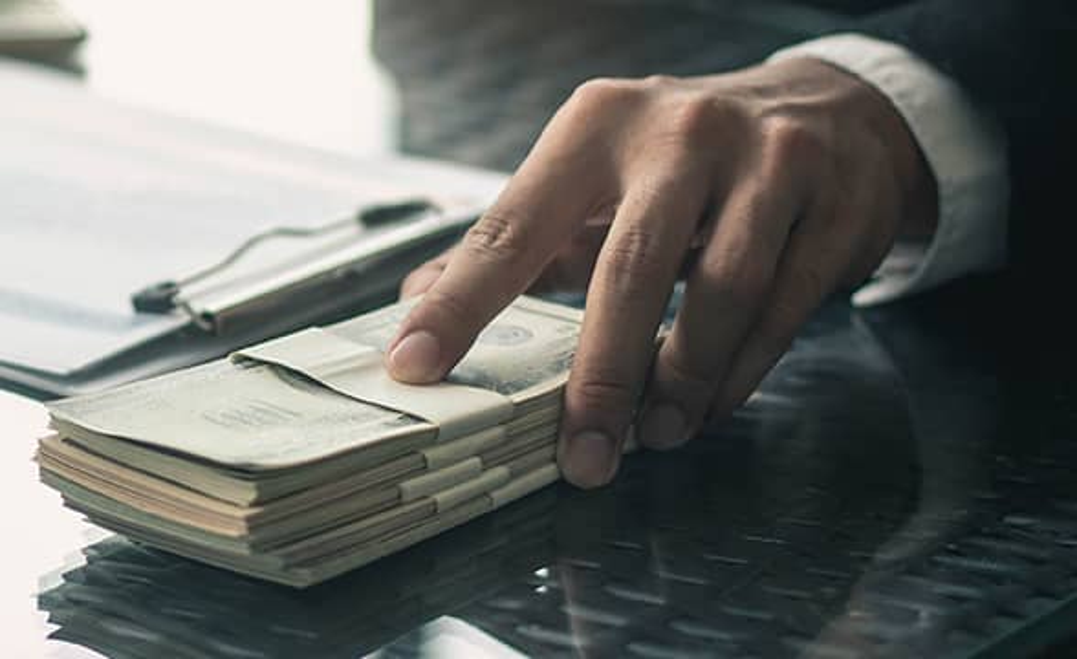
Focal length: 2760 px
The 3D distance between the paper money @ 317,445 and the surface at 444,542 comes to 0.055 metres.
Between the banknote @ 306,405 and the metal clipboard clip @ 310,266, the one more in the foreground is the banknote.
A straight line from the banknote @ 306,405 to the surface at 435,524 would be 0.046 metres long.
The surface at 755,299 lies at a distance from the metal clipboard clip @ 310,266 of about 0.162 metres.
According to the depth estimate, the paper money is 0.691 metres from the camera.
